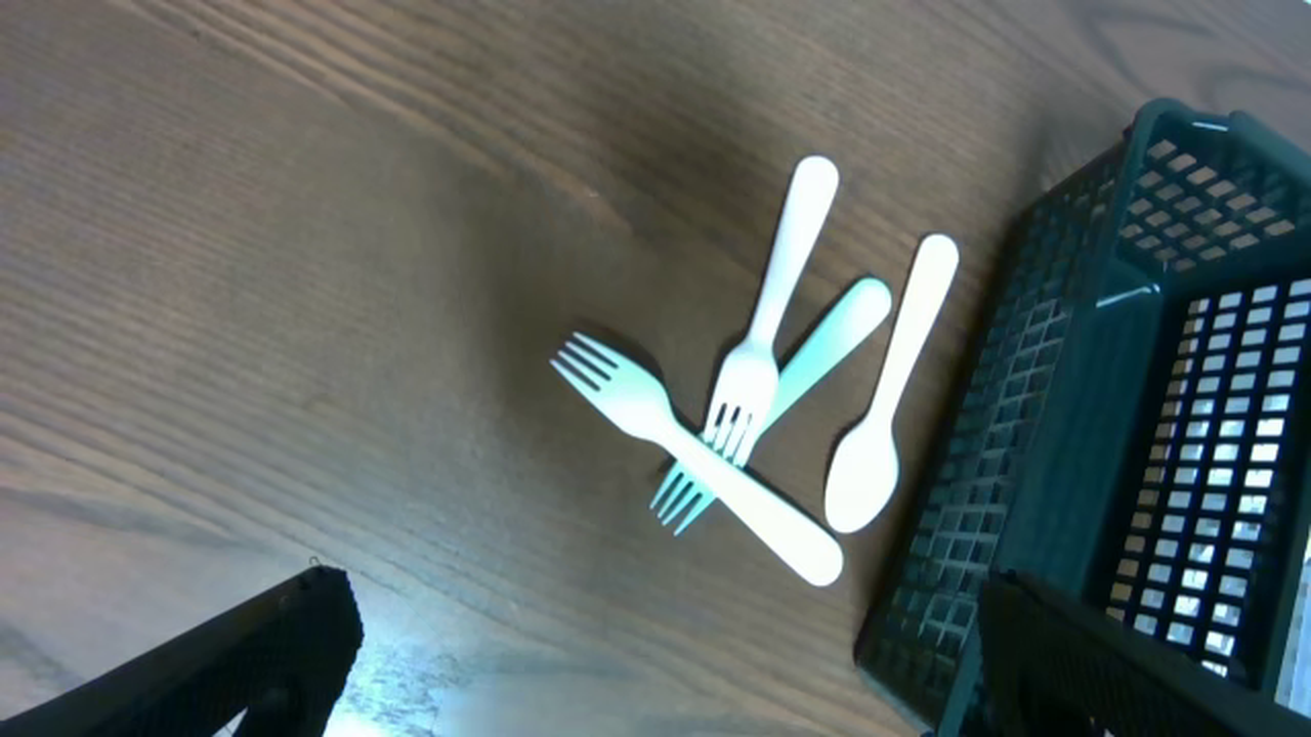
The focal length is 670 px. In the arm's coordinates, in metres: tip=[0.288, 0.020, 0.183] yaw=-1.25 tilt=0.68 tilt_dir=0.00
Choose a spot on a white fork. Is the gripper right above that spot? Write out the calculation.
White fork: at (748, 371)
Spot straight below the gripper: (544, 528)
Offset right in the image ≈ 0.086 m
Offset up in the image ≈ 0.068 m
Image right, in the arm's axes = (cos(yaw), sin(yaw)) = (cos(-1.25), sin(-1.25)) = (0.315, -0.949)
Image up, in the arm's axes = (-sin(yaw), cos(yaw)) = (0.949, 0.315)
Move = offset right × image right + offset up × image up = 0.086 × (0.315, -0.949) + 0.068 × (0.949, 0.315) = (0.092, -0.060) m
Target = tip + move = (0.288, 0.020) + (0.092, -0.060) = (0.380, -0.040) m
Length of the move = √(0.092² + (-0.060)²) = 0.110 m
Lined up (within 0.02 m)? 0.110 ≥ 0.02, so no
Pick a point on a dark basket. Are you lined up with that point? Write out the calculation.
Dark basket: at (1113, 480)
Spot straight below the gripper: (544, 528)
Offset right in the image ≈ 0.288 m
Offset up in the image ≈ 0.022 m
Image right, in the arm's axes = (cos(yaw), sin(yaw)) = (cos(-1.25), sin(-1.25)) = (0.315, -0.949)
Image up, in the arm's axes = (-sin(yaw), cos(yaw)) = (0.949, 0.315)
Move = offset right × image right + offset up × image up = 0.288 × (0.315, -0.949) + 0.022 × (0.949, 0.315) = (0.112, -0.266) m
Target = tip + move = (0.288, 0.020) + (0.112, -0.266) = (0.400, -0.246) m
Length of the move = √(0.112² + (-0.266)²) = 0.289 m
Lined up (within 0.02 m)? 0.289 ≥ 0.02, so no
